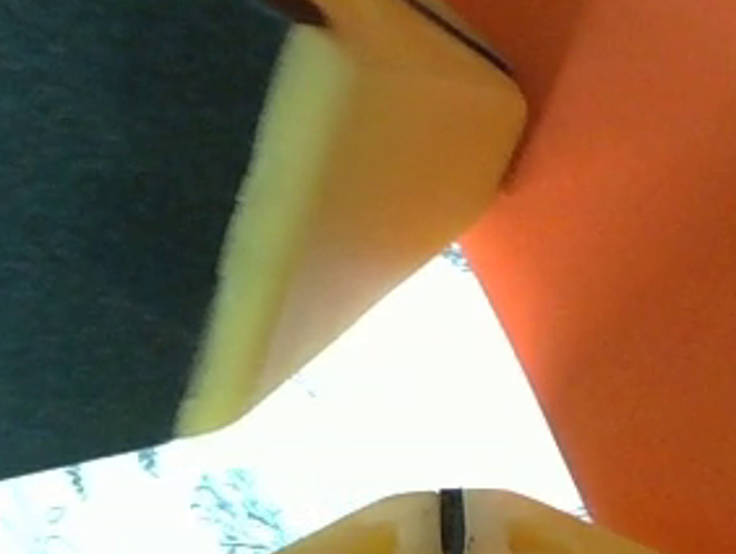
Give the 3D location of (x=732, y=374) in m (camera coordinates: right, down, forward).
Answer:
(0.035, 0.009, 0.098)

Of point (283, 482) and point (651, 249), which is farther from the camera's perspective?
point (283, 482)

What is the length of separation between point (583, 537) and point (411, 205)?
0.030 metres

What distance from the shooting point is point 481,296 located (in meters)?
0.112

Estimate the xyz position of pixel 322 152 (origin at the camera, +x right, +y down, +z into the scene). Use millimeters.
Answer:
(-3, -8, 68)

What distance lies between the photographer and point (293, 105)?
6.5 centimetres

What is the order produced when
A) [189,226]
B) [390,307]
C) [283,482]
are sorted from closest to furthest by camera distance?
[189,226] < [390,307] < [283,482]

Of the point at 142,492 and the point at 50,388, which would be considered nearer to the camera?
the point at 50,388

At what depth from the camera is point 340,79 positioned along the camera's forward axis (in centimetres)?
6.5

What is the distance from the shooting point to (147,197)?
67 millimetres

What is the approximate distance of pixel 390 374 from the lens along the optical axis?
0.123 m

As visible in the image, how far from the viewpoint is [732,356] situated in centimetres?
9.7

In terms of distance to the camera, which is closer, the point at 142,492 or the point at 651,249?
the point at 651,249

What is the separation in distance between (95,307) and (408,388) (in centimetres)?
5.7

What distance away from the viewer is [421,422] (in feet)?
0.404

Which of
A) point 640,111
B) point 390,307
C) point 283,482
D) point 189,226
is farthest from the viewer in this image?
point 283,482

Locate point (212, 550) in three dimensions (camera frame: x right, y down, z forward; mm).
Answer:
(-22, 39, 155)

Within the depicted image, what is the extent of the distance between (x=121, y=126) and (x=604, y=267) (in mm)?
55

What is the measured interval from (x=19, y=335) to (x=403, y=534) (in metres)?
0.033

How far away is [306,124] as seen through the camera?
0.066 m

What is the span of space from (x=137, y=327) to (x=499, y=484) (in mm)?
60

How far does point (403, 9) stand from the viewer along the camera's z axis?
84 mm
